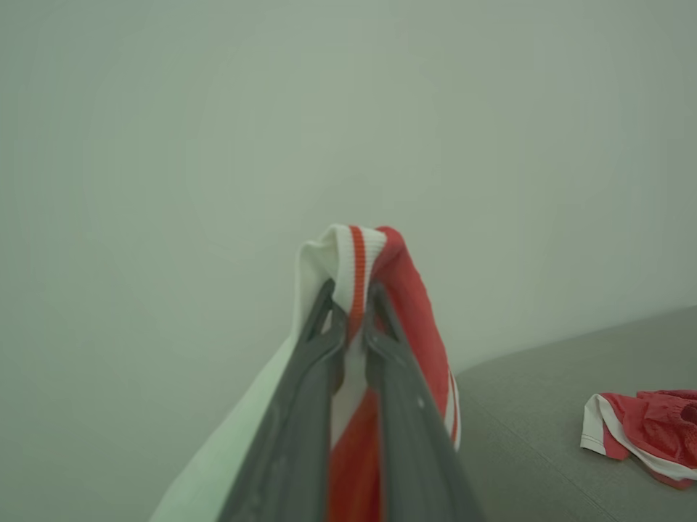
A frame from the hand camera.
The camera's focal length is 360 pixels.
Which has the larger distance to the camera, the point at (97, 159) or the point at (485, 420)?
point at (485, 420)

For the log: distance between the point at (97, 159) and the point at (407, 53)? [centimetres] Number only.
48.0

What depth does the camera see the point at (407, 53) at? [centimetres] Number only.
56.7

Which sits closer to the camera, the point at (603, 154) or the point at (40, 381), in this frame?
point at (40, 381)

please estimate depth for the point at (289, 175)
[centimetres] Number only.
55.4

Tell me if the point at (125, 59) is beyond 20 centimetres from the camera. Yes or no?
Yes.

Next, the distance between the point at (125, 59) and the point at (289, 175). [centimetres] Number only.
25.1

